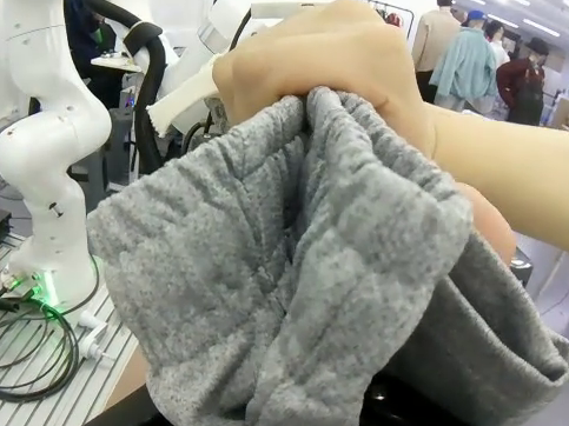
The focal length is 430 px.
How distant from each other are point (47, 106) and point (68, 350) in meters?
0.44

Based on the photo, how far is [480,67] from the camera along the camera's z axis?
3.38 metres

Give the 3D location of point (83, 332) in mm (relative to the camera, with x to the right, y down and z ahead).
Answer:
(-381, 228, 725)

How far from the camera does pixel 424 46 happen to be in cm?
375.8

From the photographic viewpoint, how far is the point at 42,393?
23.12 inches

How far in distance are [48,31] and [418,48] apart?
3888 millimetres

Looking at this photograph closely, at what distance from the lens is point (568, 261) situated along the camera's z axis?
3.08 meters

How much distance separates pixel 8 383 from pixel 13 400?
0.124 ft

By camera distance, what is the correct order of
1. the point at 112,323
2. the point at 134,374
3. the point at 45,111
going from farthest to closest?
the point at 112,323 → the point at 45,111 → the point at 134,374

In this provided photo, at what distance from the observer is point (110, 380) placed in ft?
2.15

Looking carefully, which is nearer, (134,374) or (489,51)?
(134,374)

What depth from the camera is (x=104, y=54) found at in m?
2.26

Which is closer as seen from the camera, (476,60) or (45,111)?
(45,111)

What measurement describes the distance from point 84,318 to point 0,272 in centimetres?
25.2

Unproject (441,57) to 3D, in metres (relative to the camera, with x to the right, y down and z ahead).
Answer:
(1.475, -1.459, 3.636)

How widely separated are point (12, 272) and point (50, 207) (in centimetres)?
22.4

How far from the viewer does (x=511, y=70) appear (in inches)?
130.35

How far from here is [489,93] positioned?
3.57m

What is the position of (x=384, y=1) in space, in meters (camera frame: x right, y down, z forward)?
(1.041, -2.176, 3.946)

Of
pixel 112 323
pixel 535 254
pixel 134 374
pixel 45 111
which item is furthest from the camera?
pixel 535 254

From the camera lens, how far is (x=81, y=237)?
735 millimetres

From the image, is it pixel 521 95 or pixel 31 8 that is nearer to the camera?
pixel 31 8

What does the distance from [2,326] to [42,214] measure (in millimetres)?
248
